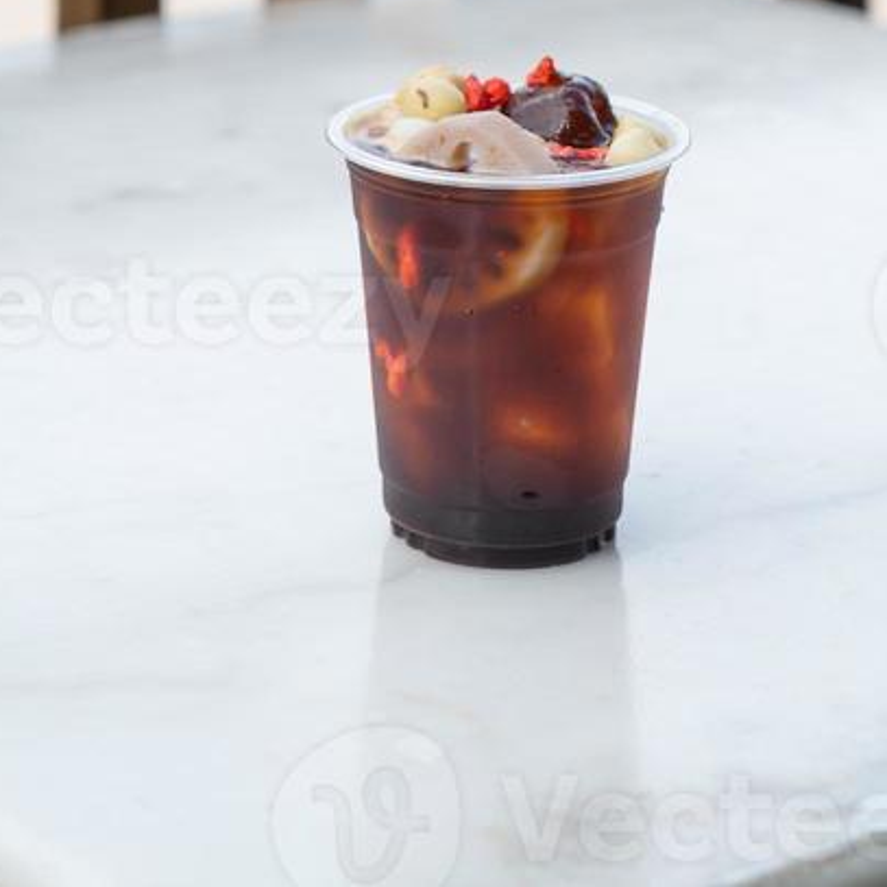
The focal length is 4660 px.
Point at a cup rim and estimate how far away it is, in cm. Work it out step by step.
Location: (519, 177)
Edges: (327, 138), (681, 155)
Apparent size = sqrt((681 - 327)^2 + (155 - 138)^2) = 354 px
Physical size: about 9.2 cm
Distance = focal length * physical size / apparent size = 4660 * 9.2 / 354 = 121.1 cm
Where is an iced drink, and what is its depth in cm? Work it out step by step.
Location: (504, 306)
Edges: (504, 83), (504, 563)
Apparent size = 563 - 83 = 480 px
Physical size: about 12.5 cm
Distance = focal length * physical size / apparent size = 4660 * 12.5 / 480 = 121.4 cm
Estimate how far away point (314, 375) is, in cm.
124.0
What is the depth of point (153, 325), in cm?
124.7
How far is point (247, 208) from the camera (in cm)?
127.0
